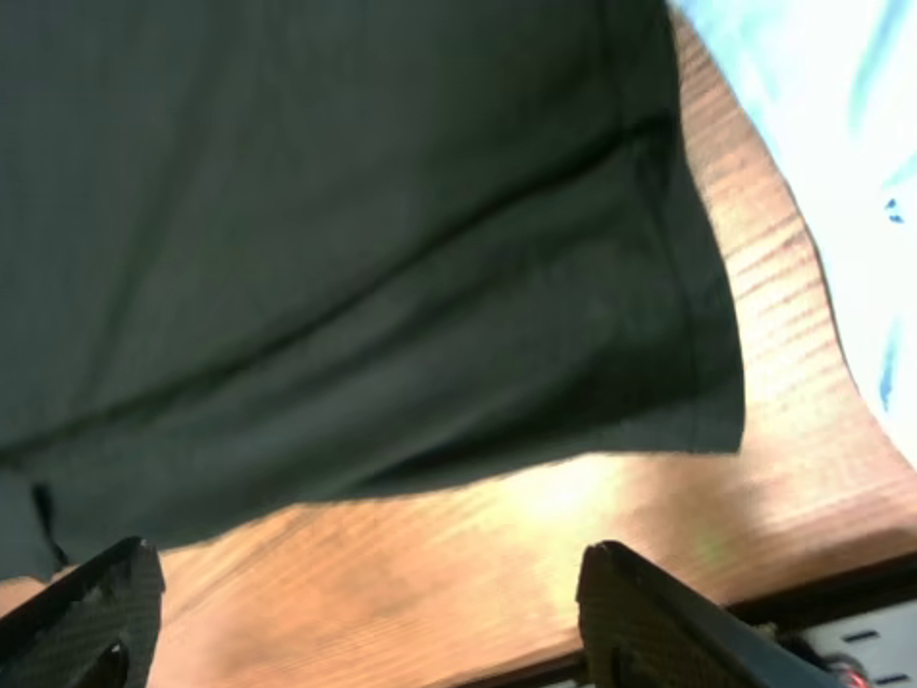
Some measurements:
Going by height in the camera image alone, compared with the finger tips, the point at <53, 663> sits lower.
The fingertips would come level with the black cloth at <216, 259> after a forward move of 21.5 centimetres.
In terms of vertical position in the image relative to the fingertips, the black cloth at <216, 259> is further up.
